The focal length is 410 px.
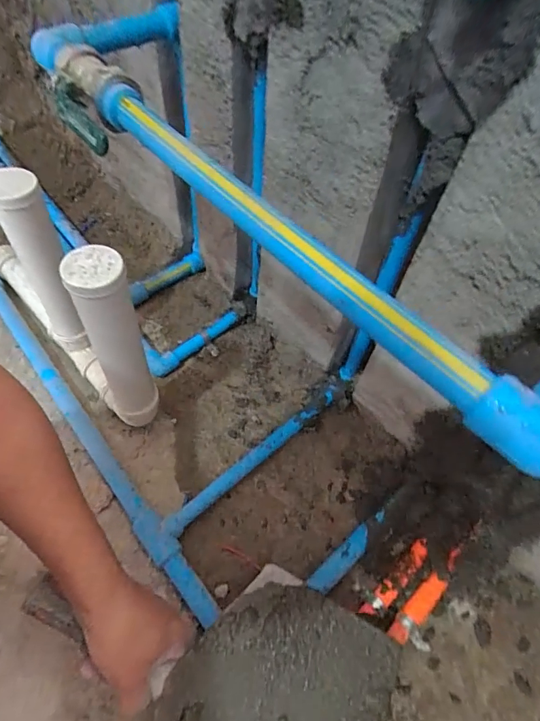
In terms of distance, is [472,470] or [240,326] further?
[240,326]

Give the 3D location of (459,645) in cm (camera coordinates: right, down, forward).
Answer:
(22.0, 32.9, 47.4)

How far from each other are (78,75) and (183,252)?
0.392 m

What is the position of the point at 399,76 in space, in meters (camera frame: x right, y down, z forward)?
(0.097, -0.211, 0.305)

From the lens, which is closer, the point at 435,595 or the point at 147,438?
the point at 435,595

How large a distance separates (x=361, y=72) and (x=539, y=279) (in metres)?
0.211

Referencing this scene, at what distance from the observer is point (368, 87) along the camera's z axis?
32.8 centimetres

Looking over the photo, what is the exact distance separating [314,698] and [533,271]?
0.401 metres

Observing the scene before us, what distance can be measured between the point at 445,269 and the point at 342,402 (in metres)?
0.299

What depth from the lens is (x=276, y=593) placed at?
1.302 feet

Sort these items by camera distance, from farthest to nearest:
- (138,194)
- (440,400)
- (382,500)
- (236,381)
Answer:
(138,194) → (236,381) → (382,500) → (440,400)

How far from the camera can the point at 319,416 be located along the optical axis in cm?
61.1

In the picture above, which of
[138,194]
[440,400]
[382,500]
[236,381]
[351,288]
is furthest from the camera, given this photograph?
[138,194]

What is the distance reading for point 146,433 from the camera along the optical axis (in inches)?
23.29

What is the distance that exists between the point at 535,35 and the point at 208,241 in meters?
0.492

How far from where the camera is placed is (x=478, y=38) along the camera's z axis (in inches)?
9.93

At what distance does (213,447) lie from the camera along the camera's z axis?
1.937ft

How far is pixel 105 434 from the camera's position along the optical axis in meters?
0.585

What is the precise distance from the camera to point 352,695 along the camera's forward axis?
0.365 m

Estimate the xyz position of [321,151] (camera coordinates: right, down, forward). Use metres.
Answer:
(0.049, -0.200, 0.393)

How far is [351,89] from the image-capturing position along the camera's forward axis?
0.338 m

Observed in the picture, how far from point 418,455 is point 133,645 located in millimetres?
382

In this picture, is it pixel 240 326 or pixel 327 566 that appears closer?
pixel 327 566
